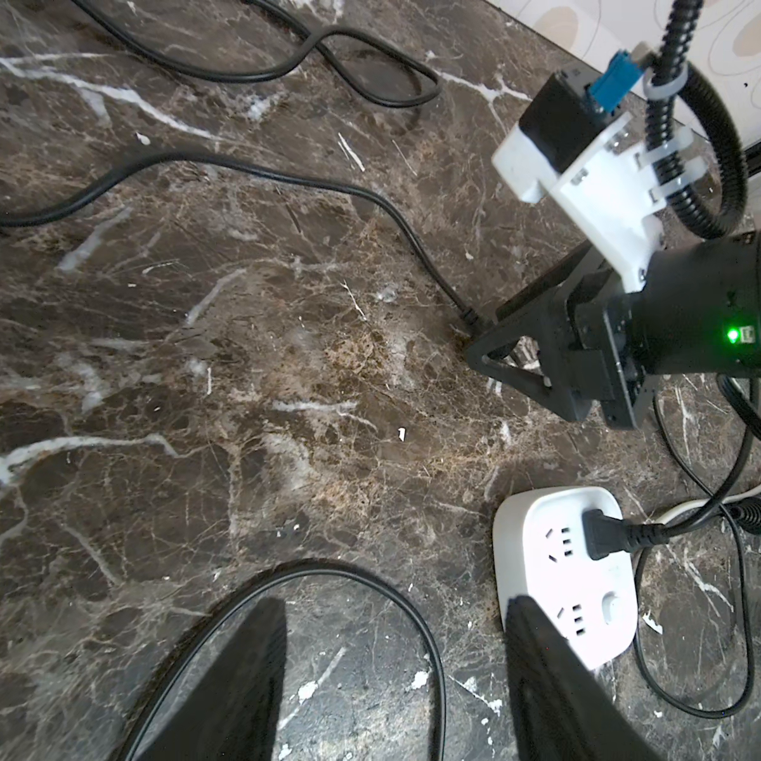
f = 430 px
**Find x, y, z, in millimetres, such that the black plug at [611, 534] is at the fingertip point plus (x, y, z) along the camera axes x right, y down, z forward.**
[136, 40, 169]

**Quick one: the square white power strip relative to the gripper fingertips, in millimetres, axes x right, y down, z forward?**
[115, 70, 165]

